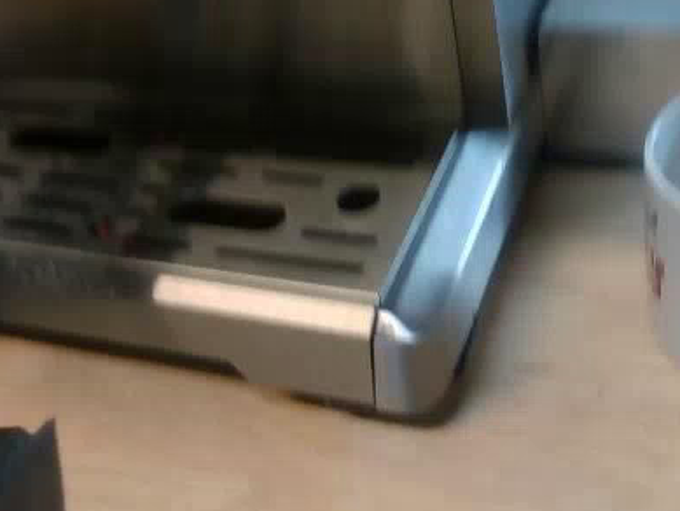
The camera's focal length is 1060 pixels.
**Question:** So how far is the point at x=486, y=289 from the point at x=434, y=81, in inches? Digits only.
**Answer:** 3.8

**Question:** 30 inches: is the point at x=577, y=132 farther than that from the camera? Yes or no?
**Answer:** No.

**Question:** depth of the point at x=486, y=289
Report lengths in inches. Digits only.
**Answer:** 18.8

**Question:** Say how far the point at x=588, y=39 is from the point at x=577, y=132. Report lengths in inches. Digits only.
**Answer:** 2.1

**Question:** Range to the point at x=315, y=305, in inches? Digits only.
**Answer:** 16.3

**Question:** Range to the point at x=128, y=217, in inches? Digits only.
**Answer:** 18.7

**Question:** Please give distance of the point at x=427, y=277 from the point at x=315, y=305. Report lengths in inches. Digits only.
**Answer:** 1.8

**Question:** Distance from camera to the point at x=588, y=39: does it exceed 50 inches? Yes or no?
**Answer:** No.

